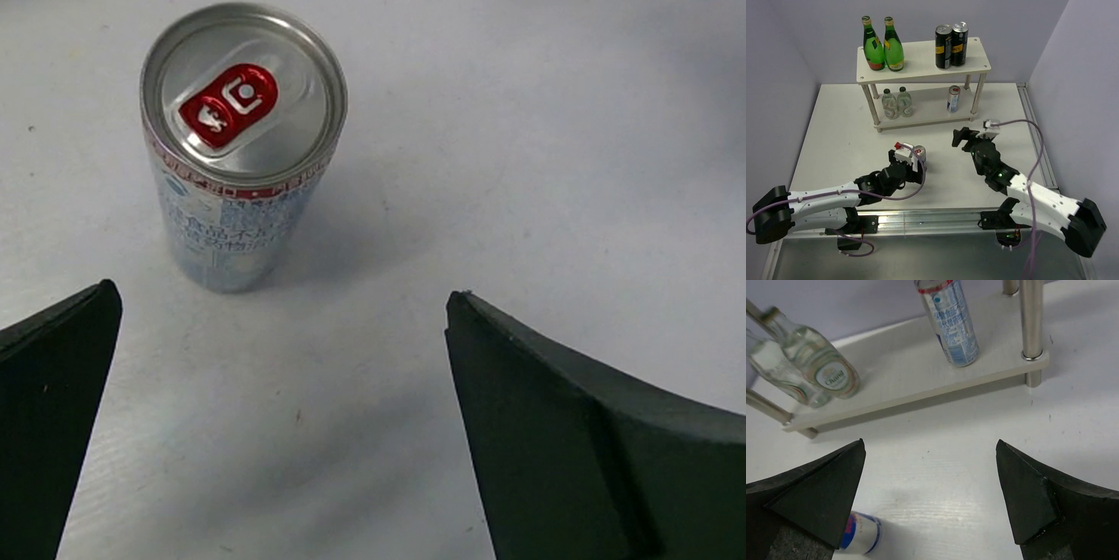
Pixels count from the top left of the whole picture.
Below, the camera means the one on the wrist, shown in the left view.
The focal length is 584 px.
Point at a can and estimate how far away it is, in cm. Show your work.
Location: (242, 155)
Edges: (152, 165), (343, 121)
Size in the image = sqrt((343 - 152)^2 + (165 - 121)^2) = 196 px
Real size ≈ 5.0 cm
Depth = focal length * real size / size in the image = 584 * 5.0 / 196 = 14.9 cm
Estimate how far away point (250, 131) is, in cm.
14.1
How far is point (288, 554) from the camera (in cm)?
23.5
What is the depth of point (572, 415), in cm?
8.0
